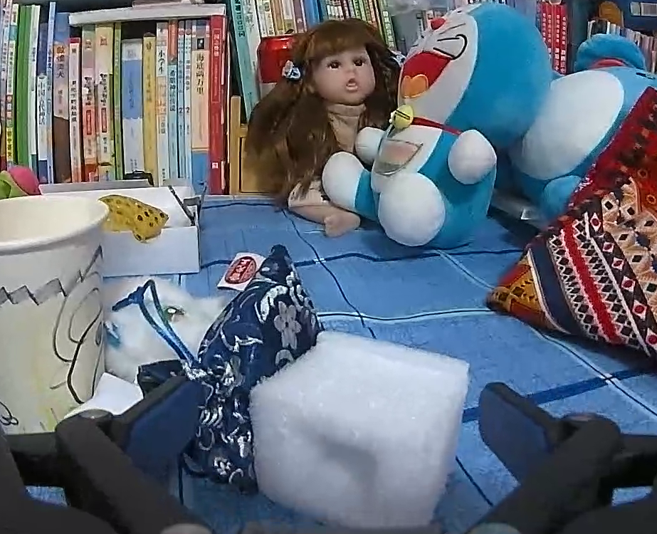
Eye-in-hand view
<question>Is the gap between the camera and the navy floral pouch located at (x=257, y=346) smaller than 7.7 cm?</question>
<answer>Nope.</answer>
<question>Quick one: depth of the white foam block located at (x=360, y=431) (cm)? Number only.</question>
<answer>15.1</answer>
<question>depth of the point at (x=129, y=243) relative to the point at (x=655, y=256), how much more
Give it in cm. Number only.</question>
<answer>10.5</answer>
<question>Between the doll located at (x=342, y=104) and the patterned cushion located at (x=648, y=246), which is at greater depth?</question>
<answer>doll</answer>
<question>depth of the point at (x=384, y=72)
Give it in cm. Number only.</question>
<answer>56.3</answer>
